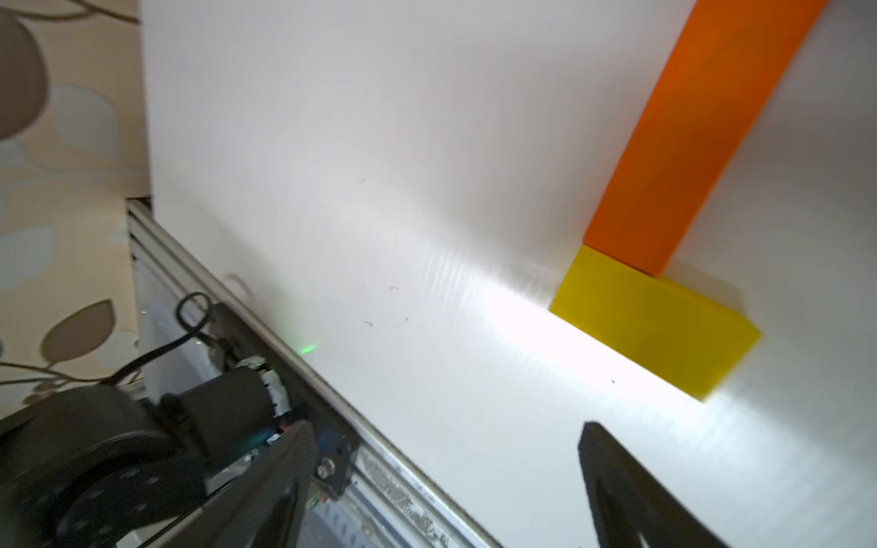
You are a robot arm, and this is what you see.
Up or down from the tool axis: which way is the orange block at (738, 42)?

Up.

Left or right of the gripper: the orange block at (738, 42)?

Right.

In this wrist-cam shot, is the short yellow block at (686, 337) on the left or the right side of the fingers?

Right.

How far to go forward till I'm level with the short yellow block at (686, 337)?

1.9 cm.

